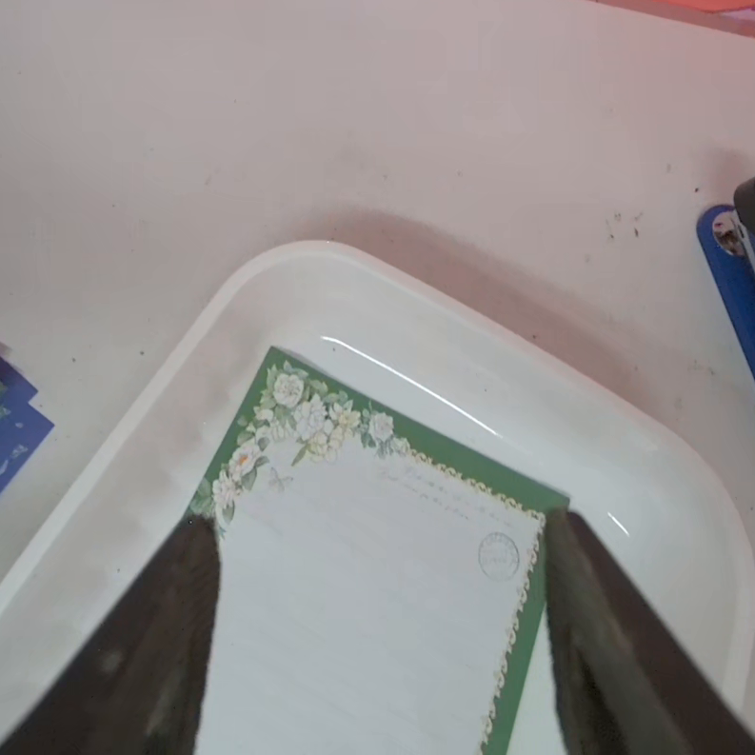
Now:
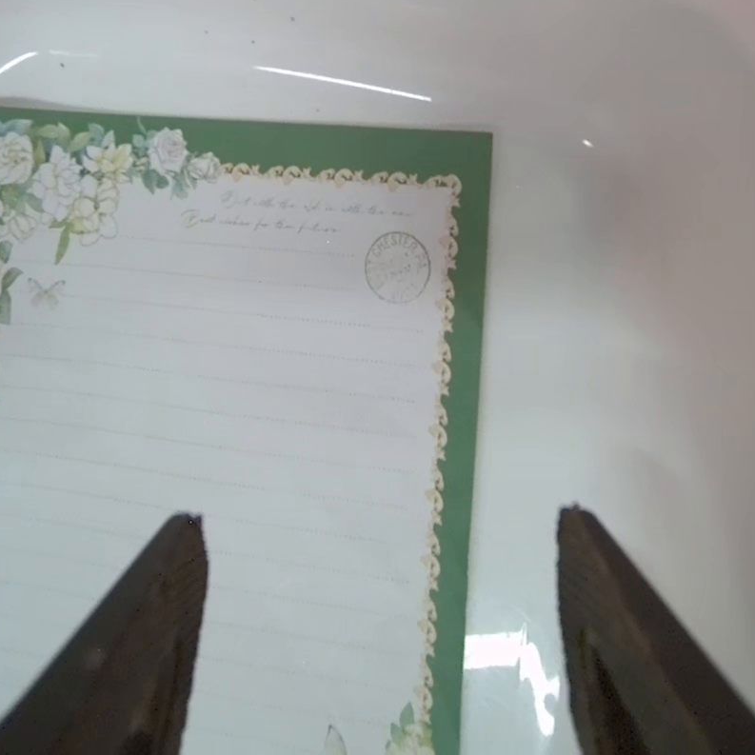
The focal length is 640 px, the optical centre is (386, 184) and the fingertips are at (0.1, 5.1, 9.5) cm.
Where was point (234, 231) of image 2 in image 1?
[407, 492]
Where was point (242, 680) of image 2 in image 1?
out of view
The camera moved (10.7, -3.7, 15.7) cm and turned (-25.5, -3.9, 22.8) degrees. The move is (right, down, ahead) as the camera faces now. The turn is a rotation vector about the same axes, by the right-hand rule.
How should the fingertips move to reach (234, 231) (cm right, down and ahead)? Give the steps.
Match in image 1: (407, 492)
Lens distortion: small
With the camera's turn undone = (407, 492) rotated by (25.5, 3.9, -22.8) degrees = (501, 157)
Parallax in x = 501 − 234 = 267 px
Pixels from centre = 501 − 386 = 115 px
Depth = (focal length × move right − pixels from centre × move ahead) / parallax = (640 × 10.7 − 115 × 15.7) / 267 = (6848 − 1805.5) / 267 = 5042.5 / 267 = 18.9 cm
Right of the camera = (x − centre x) × depth / focal length = (234 − 386) × 18.9 / 640 = -4.5 cm
Down from the camera = (y − centre y) × depth / focal length = (231 − 184) × 18.9 / 640 = 1.4 cm
Offset = (right, down, depth) − fingertips = (-4.5, 1.4, 18.9) − (0.1, 5.1, 9.5) = (-4.6, -3.7, 9.4) cm
Between the fingers? no
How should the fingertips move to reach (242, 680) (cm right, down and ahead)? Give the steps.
Match in image 1: out of view, so can't triangulate
Depth ≈ 18.8 cm
Right of the camera ≈ -4.2 cm
Down from the camera ≈ 13.6 cm
Offset = (right, down, depth) − fingertips = (-4.2, 13.6, 18.8) − (0.1, 5.1, 9.5) = (-4.3, 8.5, 9.3) cm
Between the fingers? no
